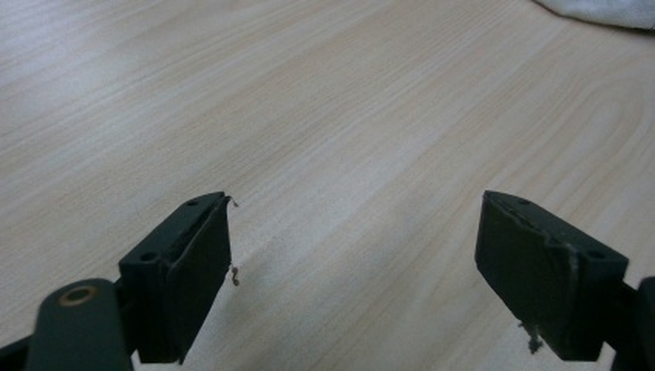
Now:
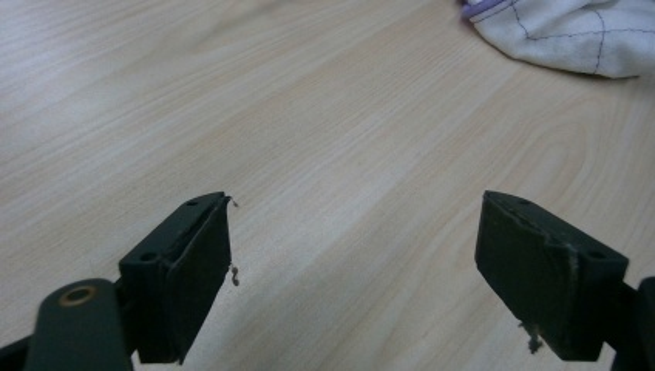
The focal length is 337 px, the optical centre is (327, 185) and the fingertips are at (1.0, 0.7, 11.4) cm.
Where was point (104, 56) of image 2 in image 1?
[128, 18]
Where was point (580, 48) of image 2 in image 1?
[637, 0]
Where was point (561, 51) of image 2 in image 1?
[616, 4]
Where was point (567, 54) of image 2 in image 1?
[623, 7]
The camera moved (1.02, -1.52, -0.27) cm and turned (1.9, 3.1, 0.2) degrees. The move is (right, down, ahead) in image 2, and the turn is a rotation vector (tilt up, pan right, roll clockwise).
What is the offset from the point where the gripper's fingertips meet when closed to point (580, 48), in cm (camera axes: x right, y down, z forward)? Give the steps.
Same point in image 1: (637, 0)
Lens distortion: small
Without the rotation = (637, 0) rotated by (-1.9, -3.1, -0.2) degrees = (600, 21)
Disparity in y = 21 − 48 = -27 px
Pixels from centre = 21 − 185 = -164 px
Depth = (focal length × move down − pixels from centre × move ahead) ÷ disparity = (337 × (-1.52) − (-164) × (-0.27)) ÷ (-27) = (-512.24 − 44.28) ÷ (-27) = -556.52 ÷ (-27) = 20.6 cm
Right of the camera ≈ 15.6 cm
Down from the camera ≈ -8.5 cm
Offset = (right, down, depth) − fingertips = (15.6, -8.5, 20.6) − (1.0, 0.7, 11.4) = (14.6, -9.2, 9.2) cm
If I closed now, would that point be between the fingertips? no
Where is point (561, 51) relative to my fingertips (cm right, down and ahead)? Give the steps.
Same point in image 1: (616, 4)
Lens distortion: small
Without the rotation = (616, 4) rotated by (-1.9, -3.1, -0.2) degrees = (581, 25)
Disparity in y = 25 − 51 = -26 px
Pixels from centre = 25 − 185 = -160 px
Depth = (focal length × move down − pixels from centre × move ahead) ÷ disparity = (337 × (-1.52) − (-160) × (-0.27)) ÷ (-26) = (-512.24 − 43.2) ÷ (-26) = -555.44 ÷ (-26) = 21.4 cm
Right of the camera ≈ 15.1 cm
Down from the camera ≈ -8.6 cm
Offset = (right, down, depth) − fingertips = (15.1, -8.6, 21.4) − (1.0, 0.7, 11.4) = (14.1, -9.3, 10.0) cm
If I closed now, would that point be between the fingertips? no
